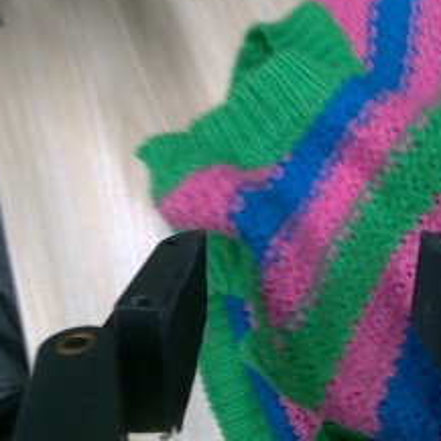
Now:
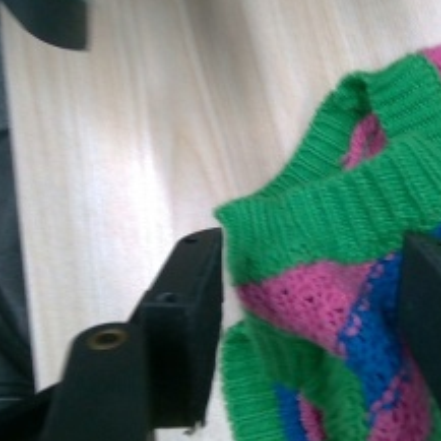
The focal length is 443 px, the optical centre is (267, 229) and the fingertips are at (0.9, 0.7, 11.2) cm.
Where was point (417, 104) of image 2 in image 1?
[313, 41]
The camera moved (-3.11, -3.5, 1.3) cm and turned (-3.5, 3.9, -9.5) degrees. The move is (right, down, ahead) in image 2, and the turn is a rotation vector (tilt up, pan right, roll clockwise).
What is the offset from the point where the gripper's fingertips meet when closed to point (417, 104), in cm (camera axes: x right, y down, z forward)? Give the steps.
In image 1: (313, 41)
Lens distortion: small
Without the rotation = (313, 41) rotated by (3.5, -3.9, 9.5) degrees = (317, 18)
Parallax in x = 317 - 417 = -100 px
Pixels from centre = 317 - 267 = 50 px
Depth = (focal length · move right - pixels from centre · move ahead) / parallax = (443 · (-3.11) - 50 · 1.3) / (-100) = (-1377.73 - 65) / (-100) = -1442.73 / (-100) = 14.4 cm
Right of the camera = (x - centre x) · depth / focal length = (417 - 267) · 14.4 / 443 = 4.9 cm
Down from the camera = (y - centre y) · depth / focal length = (104 - 229) · 14.4 / 443 = -4.1 cm
Offset = (right, down, depth) - fingertips = (4.9, -4.1, 14.4) - (0.9, 0.7, 11.2) = (4.0, -4.8, 3.2) cm
Would the fingertips close on that exact spot? no
